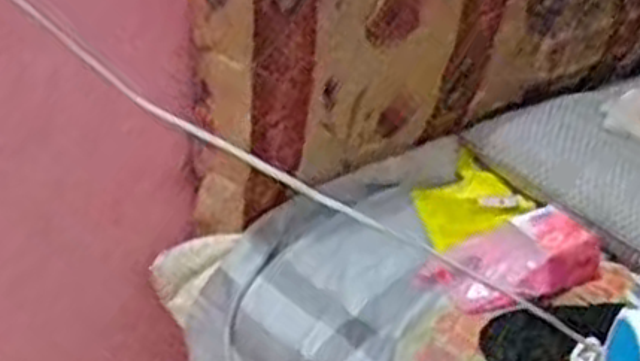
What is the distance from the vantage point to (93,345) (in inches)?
42.83

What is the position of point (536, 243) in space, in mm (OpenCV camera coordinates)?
(208, 61, 975)

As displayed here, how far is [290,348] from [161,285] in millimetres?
174

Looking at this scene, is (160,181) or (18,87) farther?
(160,181)

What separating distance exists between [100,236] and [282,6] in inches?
11.60

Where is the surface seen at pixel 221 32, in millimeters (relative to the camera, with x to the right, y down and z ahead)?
(-85, -130, 928)

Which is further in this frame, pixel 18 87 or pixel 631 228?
pixel 631 228

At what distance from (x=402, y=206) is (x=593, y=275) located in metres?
0.246

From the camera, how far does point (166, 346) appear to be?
1111 mm

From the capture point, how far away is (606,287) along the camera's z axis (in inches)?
38.66

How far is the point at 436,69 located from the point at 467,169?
0.125 m

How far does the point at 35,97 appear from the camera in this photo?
908mm

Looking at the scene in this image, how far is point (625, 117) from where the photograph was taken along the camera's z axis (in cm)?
109.4

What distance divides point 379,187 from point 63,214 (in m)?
0.333

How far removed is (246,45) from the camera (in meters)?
0.921

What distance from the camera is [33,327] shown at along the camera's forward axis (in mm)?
1051

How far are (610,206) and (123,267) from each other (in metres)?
0.497

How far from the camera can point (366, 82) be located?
106.9 cm

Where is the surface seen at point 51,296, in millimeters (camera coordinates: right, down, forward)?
(-256, 112, 1040)

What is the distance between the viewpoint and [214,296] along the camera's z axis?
0.984 metres
